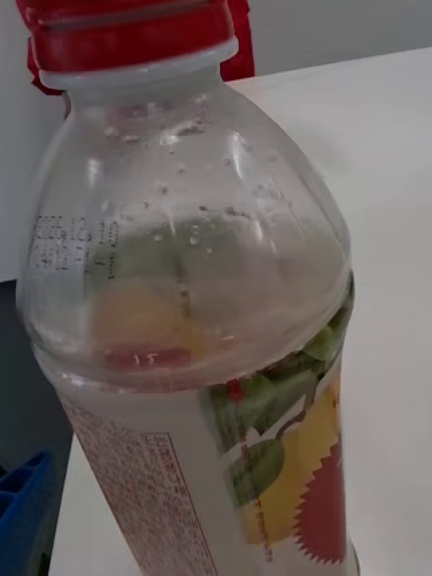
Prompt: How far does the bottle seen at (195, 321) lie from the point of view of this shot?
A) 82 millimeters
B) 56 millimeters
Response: A

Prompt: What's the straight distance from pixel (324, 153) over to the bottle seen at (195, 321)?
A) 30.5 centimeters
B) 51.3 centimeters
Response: B

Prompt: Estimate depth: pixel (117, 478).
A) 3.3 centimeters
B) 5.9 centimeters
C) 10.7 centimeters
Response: C

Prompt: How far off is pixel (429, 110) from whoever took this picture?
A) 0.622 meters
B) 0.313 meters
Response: A

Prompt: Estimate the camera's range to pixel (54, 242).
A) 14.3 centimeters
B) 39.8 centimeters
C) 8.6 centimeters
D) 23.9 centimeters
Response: C

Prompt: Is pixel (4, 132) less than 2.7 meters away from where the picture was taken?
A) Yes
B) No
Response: A

